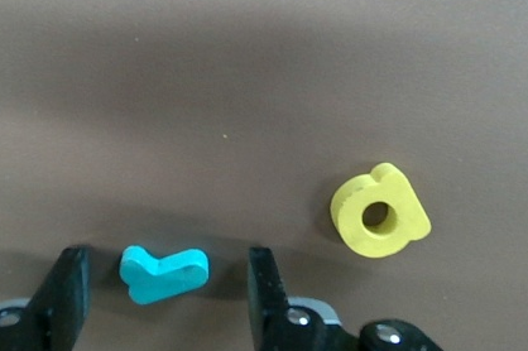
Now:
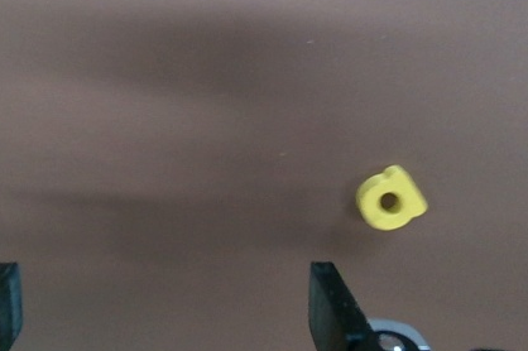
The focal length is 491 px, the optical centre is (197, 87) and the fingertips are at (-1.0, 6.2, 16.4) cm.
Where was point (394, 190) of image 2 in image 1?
[386, 199]
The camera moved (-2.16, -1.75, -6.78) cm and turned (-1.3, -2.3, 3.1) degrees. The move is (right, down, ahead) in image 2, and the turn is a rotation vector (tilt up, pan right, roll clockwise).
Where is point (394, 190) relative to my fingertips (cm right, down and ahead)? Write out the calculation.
In image 1: (386, 199)
Lens distortion: small
With the camera's turn undone = (386, 199) rotated by (1.3, 2.3, -3.1) degrees = (414, 178)
Shift in x = 414 - 394 = 20 px
Pixels from centre = 414 - 197 = 217 px
Depth = (focal length · move right - pixels from centre · move ahead) / shift = (491 · (-2.16) - 217 · (-6.78)) / 20 = (-1060.56 - (-1471.26)) / 20 = 410.7 / 20 = 20.5 cm
Right of the camera = (x - centre x) · depth / focal length = (394 - 197) · 20.5 / 491 = 8.2 cm
Down from the camera = (y - centre y) · depth / focal length = (190 - 87) · 20.5 / 491 = 4.3 cm
From the fingertips = (right, down, depth) - fingertips = (8.2, 4.3, 20.5) - (-1.0, 6.2, 16.4) = (9.2, -1.9, 4.1) cm
Between the fingers? no
